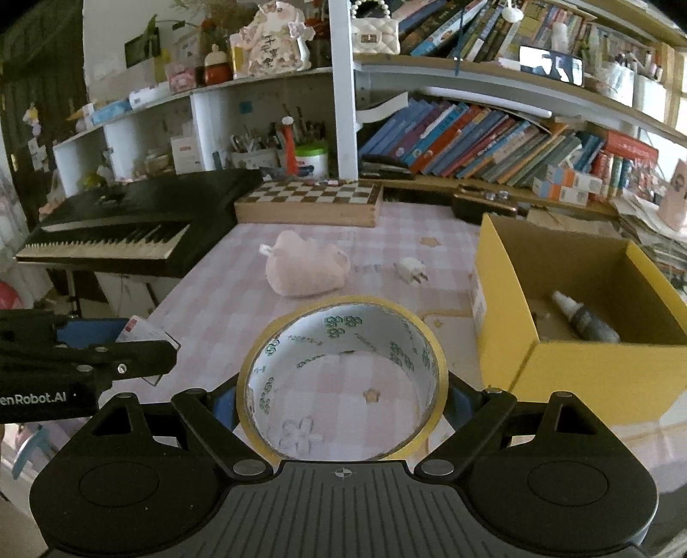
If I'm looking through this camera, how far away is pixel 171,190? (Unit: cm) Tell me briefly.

The depth is 70.8cm.

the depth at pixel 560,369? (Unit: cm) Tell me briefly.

Approximately 18.9cm.

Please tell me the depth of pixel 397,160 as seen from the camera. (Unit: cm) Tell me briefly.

70.3cm, roughly.

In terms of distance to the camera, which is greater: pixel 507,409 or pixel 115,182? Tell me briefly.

I think pixel 115,182.

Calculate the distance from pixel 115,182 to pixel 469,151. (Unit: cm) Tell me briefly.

Roughly 106.4cm in a straight line.

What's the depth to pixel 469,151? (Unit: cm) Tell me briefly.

66.0cm, roughly.

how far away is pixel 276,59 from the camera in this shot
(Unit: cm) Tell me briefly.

52.0cm or so.

